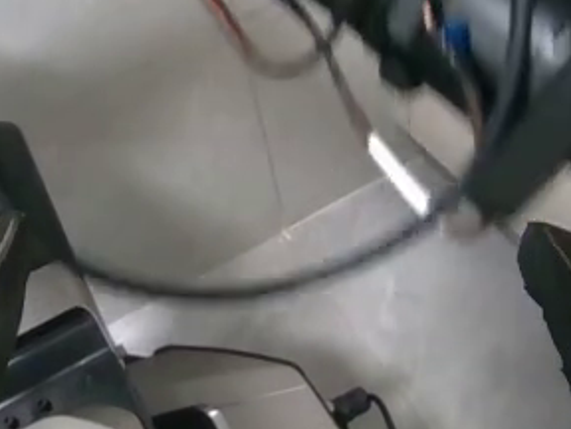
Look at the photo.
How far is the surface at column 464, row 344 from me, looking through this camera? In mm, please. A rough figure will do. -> Approx. 877mm
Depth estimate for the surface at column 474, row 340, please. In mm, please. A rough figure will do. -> Approx. 877mm
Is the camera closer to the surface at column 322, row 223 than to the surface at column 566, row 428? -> No
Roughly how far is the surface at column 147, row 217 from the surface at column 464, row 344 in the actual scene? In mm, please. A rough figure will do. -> Approx. 471mm
